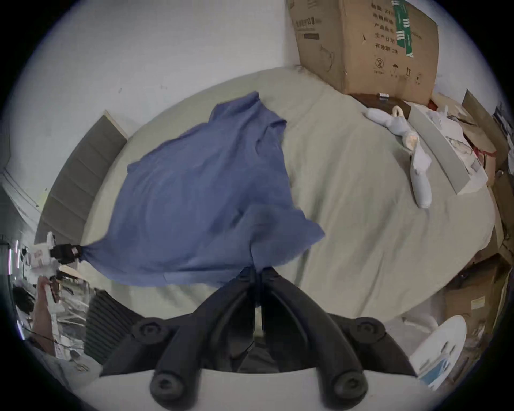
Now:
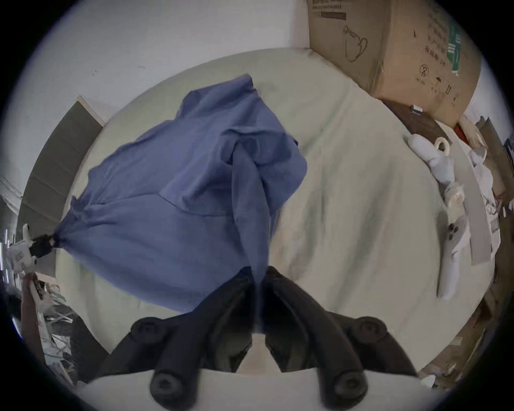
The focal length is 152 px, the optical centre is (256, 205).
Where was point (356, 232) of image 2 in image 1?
[326, 159]
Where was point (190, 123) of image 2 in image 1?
[221, 122]
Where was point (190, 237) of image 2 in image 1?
[231, 171]
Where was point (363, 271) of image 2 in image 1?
[334, 176]
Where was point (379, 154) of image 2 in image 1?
[341, 124]
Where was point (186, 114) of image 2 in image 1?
[217, 117]
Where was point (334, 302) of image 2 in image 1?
[319, 192]
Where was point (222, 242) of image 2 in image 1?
[250, 170]
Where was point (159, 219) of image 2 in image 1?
[208, 169]
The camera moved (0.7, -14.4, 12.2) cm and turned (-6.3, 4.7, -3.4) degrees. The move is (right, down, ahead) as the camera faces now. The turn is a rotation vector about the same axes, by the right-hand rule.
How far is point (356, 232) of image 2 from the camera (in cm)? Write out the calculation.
Same point in image 1: (326, 159)
Lens distortion: too large to triangulate
Depth by eye ≈ 14.6 cm
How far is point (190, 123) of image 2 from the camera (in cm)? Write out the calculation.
Same point in image 1: (221, 122)
Lens distortion: too large to triangulate
Depth by eye ≈ 25.5 cm
